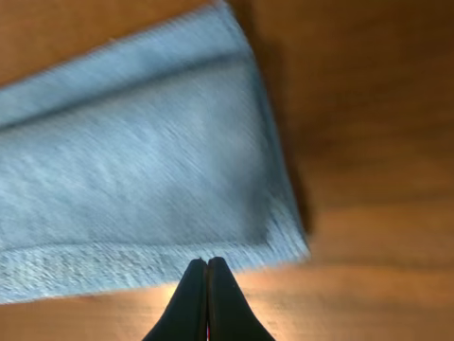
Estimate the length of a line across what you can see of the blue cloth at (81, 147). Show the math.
True size ≈ 12.4 cm
Edge pixels: (67, 63), (107, 290)
Size in pixels = √((107 - 67)² + (290 - 63)²) = 230 px
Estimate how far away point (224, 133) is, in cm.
13.0
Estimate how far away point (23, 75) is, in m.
0.17
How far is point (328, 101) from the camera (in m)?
0.13
